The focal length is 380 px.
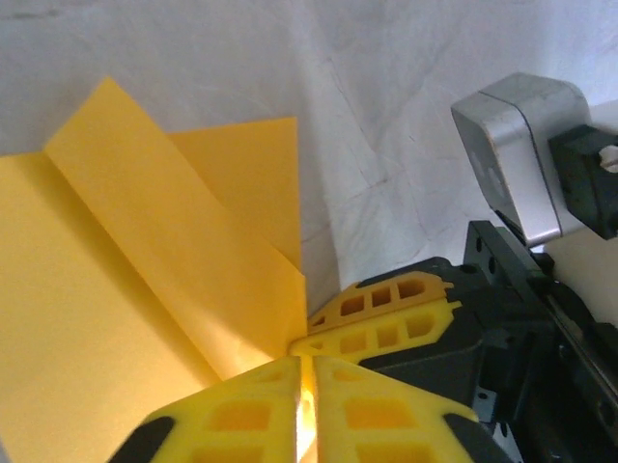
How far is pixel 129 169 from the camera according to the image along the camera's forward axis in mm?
93

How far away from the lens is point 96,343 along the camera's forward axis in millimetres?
99

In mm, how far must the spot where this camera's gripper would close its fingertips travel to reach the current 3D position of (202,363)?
47

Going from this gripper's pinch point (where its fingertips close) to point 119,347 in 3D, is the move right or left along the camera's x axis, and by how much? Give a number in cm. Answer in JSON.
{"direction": "left", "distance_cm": 5.2}

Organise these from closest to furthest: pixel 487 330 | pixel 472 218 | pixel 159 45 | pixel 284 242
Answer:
1. pixel 159 45
2. pixel 487 330
3. pixel 284 242
4. pixel 472 218

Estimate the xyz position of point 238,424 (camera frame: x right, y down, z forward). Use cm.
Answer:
(-1.2, 3.7, 7.2)

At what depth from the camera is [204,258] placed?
113 millimetres

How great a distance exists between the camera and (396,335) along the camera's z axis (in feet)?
0.413

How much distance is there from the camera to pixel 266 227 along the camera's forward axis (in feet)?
0.414

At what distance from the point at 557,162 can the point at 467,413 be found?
6.5 centimetres

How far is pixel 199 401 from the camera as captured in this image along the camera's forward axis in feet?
0.225

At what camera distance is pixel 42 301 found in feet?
0.289

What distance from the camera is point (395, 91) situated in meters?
0.150

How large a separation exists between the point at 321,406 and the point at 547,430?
0.084 m

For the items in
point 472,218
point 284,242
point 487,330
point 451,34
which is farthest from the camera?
point 472,218

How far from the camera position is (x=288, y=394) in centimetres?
7.1

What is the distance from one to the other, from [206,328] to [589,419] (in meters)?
0.115

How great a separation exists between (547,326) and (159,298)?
0.372 ft

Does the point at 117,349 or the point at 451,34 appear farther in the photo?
the point at 451,34

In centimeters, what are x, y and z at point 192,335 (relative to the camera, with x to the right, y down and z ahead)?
(-3.5, 3.2, 11.8)

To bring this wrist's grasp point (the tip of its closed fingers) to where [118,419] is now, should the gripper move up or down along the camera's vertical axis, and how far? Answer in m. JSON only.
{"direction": "down", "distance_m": 0.019}

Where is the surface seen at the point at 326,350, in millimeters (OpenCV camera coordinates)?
(8, 42, 134)

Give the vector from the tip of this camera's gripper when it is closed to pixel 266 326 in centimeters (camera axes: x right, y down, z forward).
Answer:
(-1.4, -0.2, 4.0)

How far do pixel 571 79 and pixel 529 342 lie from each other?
0.257m

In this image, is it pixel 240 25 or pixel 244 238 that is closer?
pixel 240 25

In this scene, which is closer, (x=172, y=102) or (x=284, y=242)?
(x=172, y=102)

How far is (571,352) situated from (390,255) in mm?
84
